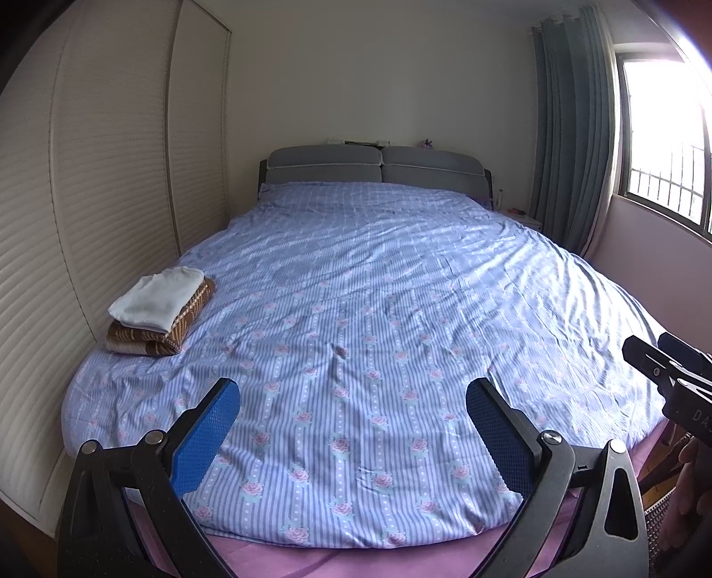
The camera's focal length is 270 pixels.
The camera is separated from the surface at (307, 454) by 30.5 centimetres.
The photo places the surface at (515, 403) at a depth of 35.9 centimetres.
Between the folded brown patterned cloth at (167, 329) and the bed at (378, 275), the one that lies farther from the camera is the bed.
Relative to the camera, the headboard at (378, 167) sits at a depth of 191.5 centimetres.
